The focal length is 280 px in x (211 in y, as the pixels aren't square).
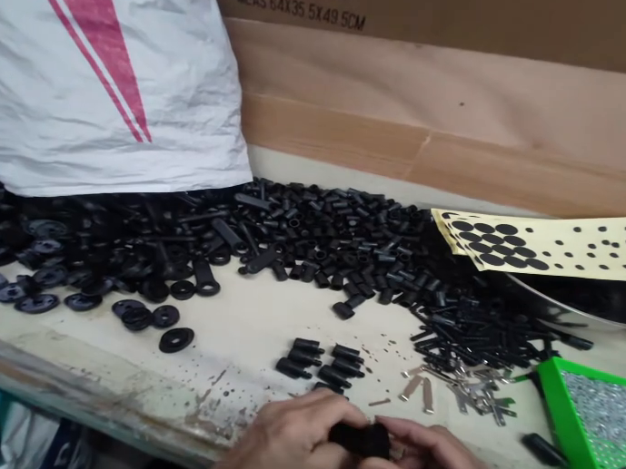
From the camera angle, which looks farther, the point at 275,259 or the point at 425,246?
the point at 425,246

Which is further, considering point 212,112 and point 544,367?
point 212,112

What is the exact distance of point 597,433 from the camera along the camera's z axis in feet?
0.908

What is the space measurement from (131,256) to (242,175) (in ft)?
0.911

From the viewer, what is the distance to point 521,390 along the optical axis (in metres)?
0.318

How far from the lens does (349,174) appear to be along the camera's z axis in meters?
0.621

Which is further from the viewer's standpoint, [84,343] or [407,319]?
[407,319]

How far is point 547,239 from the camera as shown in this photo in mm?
495

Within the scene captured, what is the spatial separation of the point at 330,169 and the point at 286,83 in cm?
20.7

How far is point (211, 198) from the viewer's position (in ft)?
1.682

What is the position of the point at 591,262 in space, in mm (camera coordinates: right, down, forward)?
(445, 64, 472)

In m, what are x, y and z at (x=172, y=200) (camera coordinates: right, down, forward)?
(-0.257, -0.079, 0.519)

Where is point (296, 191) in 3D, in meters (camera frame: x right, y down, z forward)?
(-0.036, -0.112, 0.601)

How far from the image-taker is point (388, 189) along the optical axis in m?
0.612

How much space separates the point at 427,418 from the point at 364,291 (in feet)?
0.674

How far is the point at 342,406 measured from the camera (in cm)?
17.7

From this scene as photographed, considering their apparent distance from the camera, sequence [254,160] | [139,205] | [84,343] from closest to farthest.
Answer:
[84,343]
[139,205]
[254,160]

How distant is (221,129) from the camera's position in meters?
0.474

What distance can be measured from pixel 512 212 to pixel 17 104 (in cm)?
76.6

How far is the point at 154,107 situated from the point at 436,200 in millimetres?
516

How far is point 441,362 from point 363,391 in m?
0.116

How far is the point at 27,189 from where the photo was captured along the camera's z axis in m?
0.372

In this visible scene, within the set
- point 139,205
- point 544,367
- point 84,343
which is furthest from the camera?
point 139,205
